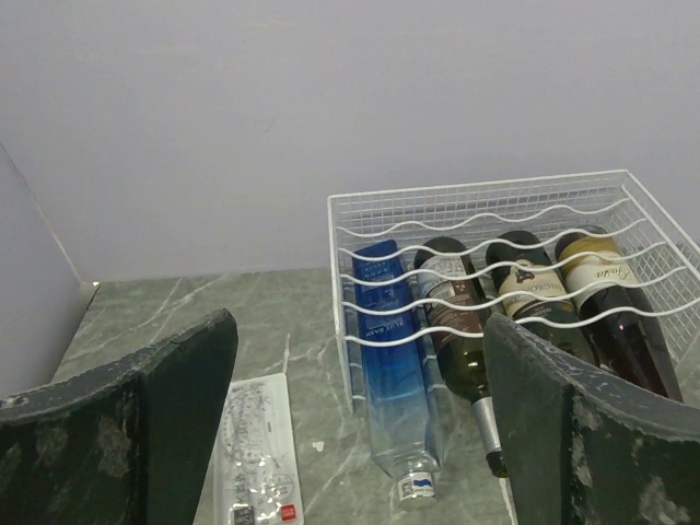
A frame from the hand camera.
need distance point column 173, row 237 to the blue bottle at column 395, row 377
Round it.
Answer: 38cm
At what distance from the camera does the blue bottle at column 395, row 377 appear? Round it.
Answer: 46cm
What distance separates point column 394, row 230 from point column 113, row 347? Round it.
Answer: 38cm
Report the depth value at point column 526, row 351. Round it.
Answer: 11cm
Could you check if point column 173, row 237 is closer to the camera than 200cm? True or false?
Answer: True
